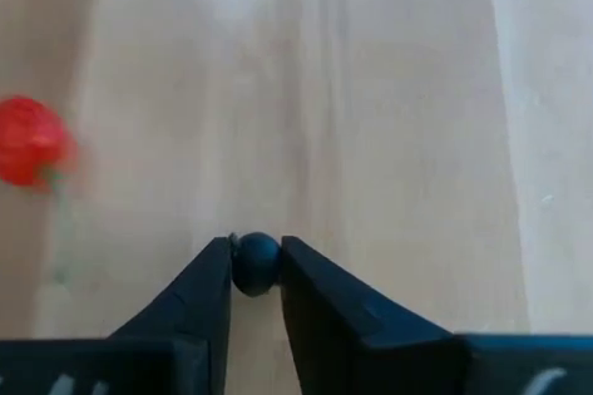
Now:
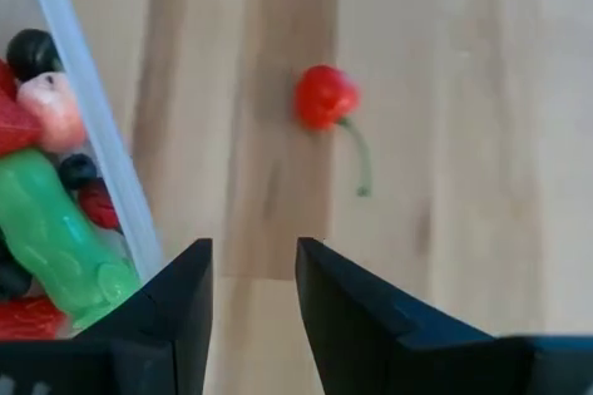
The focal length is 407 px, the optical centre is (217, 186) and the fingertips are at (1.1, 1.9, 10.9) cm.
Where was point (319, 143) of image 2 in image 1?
[34, 208]
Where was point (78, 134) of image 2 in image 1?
out of view
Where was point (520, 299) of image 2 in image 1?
out of view
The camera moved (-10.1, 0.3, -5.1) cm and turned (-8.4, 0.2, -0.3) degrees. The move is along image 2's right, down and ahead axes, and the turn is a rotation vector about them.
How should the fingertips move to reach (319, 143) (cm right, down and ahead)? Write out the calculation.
In image 1: (34, 208)
Lens distortion: small
Corrected for the turn = (34, 208) rotated by (8.4, -0.2, 0.3) degrees = (32, 147)
Parallax in x = 32 - 319 = -287 px
Pixels from centre = 32 - 217 = -185 px
Depth = (focal length * move right - pixels from centre * move ahead) / parallax = (407 * (-10.1) - (-185) * (-5.1)) / (-287) = (-4110.7 - 943.5) / (-287) = -5054.2 / (-287) = 17.6 cm
Right of the camera = (x - centre x) * depth / focal length = (319 - 217) * 17.6 / 407 = 4.4 cm
Down from the camera = (y - centre y) * depth / focal length = (143 - 186) * 17.6 / 407 = -1.9 cm
From the fingertips = (right, down, depth) - fingertips = (4.4, -1.9, 17.6) - (1.1, 1.9, 10.9) = (3.3, -3.8, 6.7) cm
Between the fingers? no
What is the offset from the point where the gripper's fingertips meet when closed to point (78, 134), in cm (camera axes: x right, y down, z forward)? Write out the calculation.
In image 1: out of view, so can't triangulate
Estimated depth: about 13.5 cm
Right of the camera = (x - centre x) * depth / focal length = (78 - 217) * 13.5 / 407 = -4.6 cm
Down from the camera = (y - centre y) * depth / focal length = (134 - 186) * 13.5 / 407 = -1.7 cm
From the fingertips = (right, down, depth) - fingertips = (-4.6, -1.7, 13.5) - (1.1, 1.9, 10.9) = (-5.7, -3.6, 2.6) cm
Between the fingers? no
